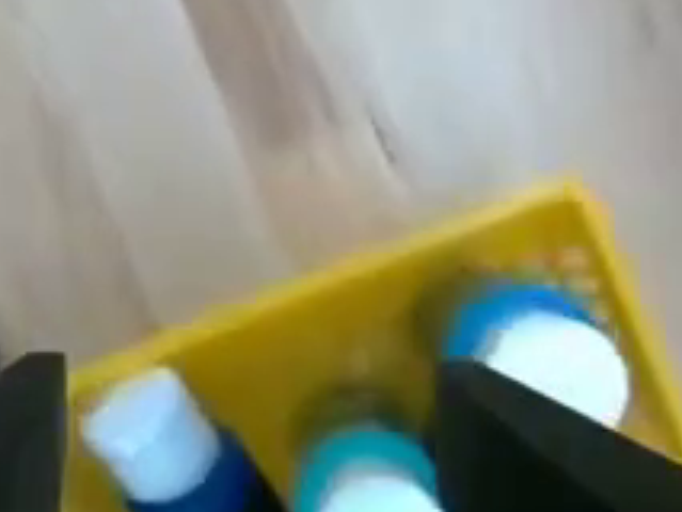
Operator: Is the spot at x=366, y=139 more distant from the camera than 600 mm? Return a boolean.
Robot: false
Operator: Looking from the camera, how much further away is the spot at x=30, y=238 than the spot at x=24, y=392 in millimetres?
Robot: 217
Operator: Distance of the spot at x=673, y=260 from camera < 100 mm? Return a boolean.
Robot: false
